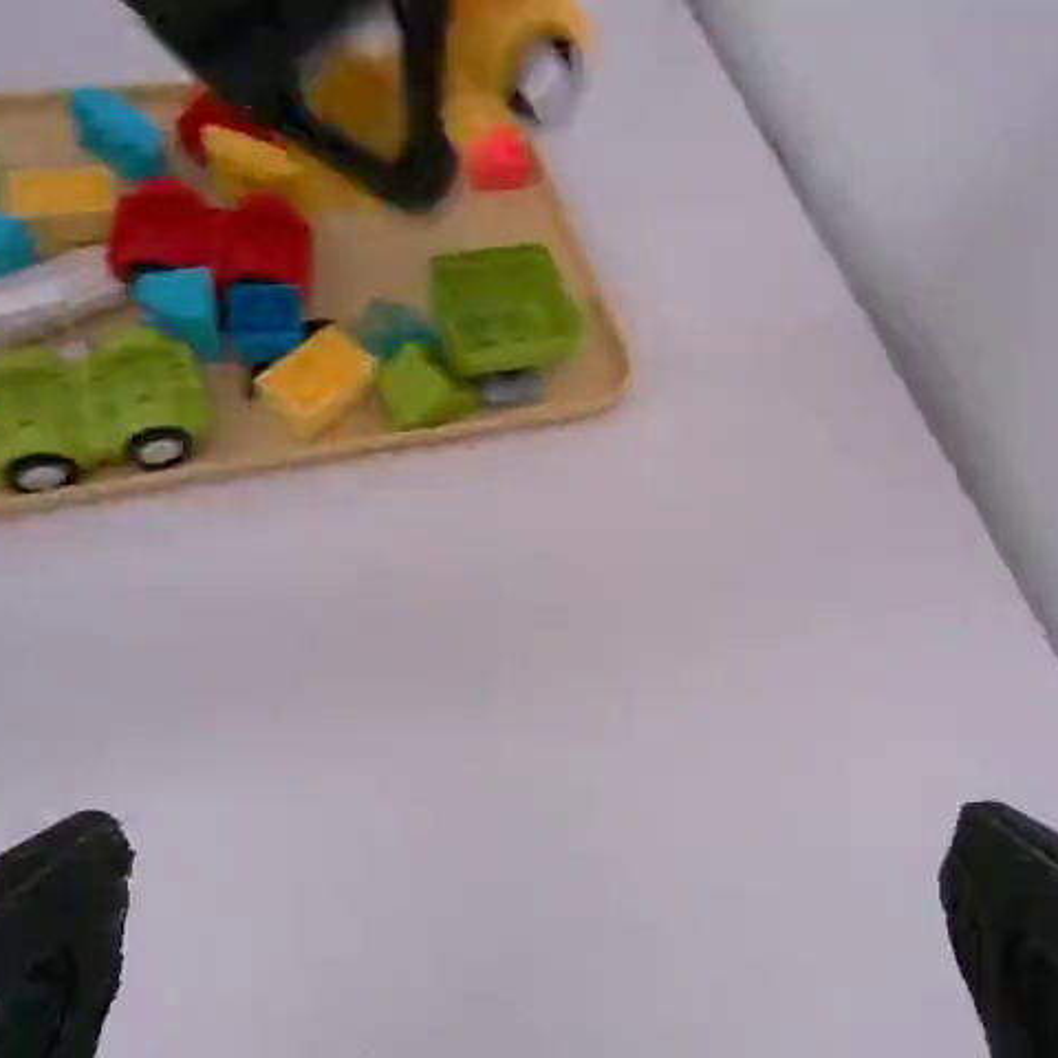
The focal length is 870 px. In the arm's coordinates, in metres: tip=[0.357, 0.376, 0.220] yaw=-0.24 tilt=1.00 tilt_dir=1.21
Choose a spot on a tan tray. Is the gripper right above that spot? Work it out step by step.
Tan tray: pixel (373, 252)
Spot straight below the gripper: (418, 992)
Gap right in the picture ≈ -0.049 m
Gap up in the picture ≈ 0.360 m
Picture right, in the arm's axes = (cos(yaw), sin(yaw)) = (cos(-0.24), sin(-0.24)) = (0.971, -0.238)
Picture up, in the arm's axes = (-sin(yaw), cos(yaw)) = (0.238, 0.971)
Move = gap right × picture right + gap up × picture up = -0.049 × (0.971, -0.238) + 0.360 × (0.238, 0.971) = (0.038, 0.361) m
Goal = tip + move = (0.357, 0.376) + (0.038, 0.361) = (0.395, 0.737) m
Distance to move = √(0.038² + 0.361²) = 0.363 m
Lined up (within 0.02 m)? 0.363 ≥ 0.02, so no
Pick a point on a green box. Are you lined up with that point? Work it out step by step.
Green box: pixel (505, 314)
Spot straight below the gripper: (418, 992)
Gap right in the picture ≈ 0.022 m
Gap up in the picture ≈ 0.300 m
Picture right, in the arm's axes = (cos(yaw), sin(yaw)) = (cos(-0.24), sin(-0.24)) = (0.971, -0.238)
Picture up, in the arm's axes = (-sin(yaw), cos(yaw)) = (0.238, 0.971)
Move = gap right × picture right + gap up × picture up = 0.022 × (0.971, -0.238) + 0.300 × (0.238, 0.971) = (0.093, 0.286) m
Goal = tip + move = (0.357, 0.376) + (0.093, 0.286) = (0.450, 0.662) m
Distance to move = √(0.093² + 0.286²) = 0.301 m
Lined up (within 0.02 m)? 0.301 ≥ 0.02, so no
